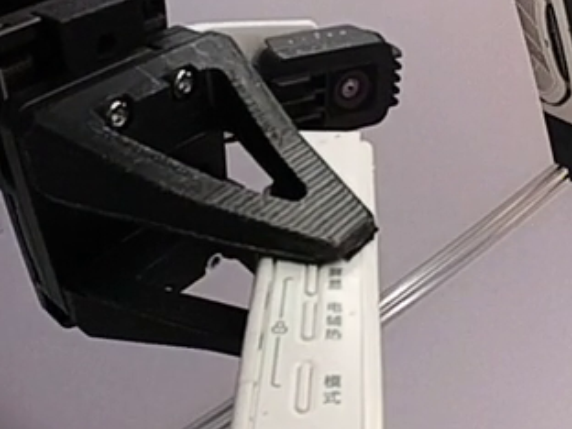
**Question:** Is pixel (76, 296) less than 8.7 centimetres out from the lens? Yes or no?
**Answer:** No

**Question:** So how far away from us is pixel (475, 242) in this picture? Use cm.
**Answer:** 95.7 centimetres

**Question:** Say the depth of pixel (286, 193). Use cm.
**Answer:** 13.9 centimetres

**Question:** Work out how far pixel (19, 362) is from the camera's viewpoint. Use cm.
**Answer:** 74.8 centimetres

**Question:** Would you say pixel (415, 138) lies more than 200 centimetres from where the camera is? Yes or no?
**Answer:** No

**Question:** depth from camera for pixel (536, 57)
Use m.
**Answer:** 2.794 metres

